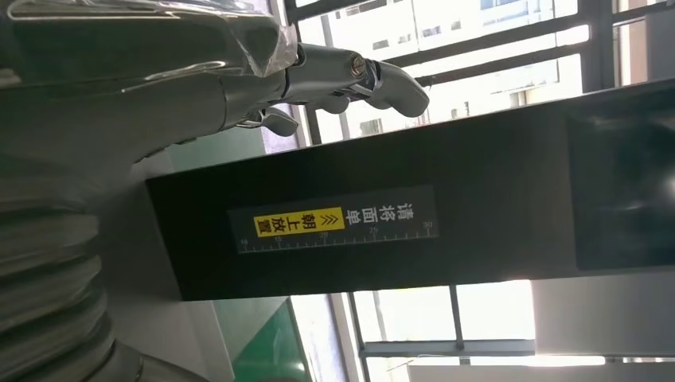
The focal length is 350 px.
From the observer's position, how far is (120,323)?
33.8 centimetres

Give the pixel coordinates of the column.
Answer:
(398, 230)
